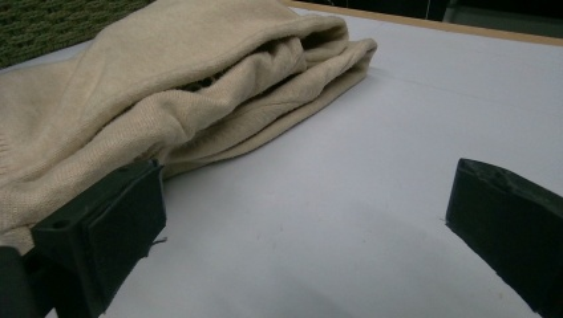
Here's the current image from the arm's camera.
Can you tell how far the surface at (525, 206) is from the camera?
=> Its depth is about 2.6 inches.
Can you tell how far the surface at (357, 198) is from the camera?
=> Its depth is about 6.8 inches.
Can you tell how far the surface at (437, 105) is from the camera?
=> Its depth is about 9.4 inches.
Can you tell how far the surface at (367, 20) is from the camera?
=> Its depth is about 15.7 inches.
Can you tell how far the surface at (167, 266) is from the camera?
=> Its depth is about 5.8 inches.
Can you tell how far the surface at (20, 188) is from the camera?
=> Its depth is about 4.7 inches.
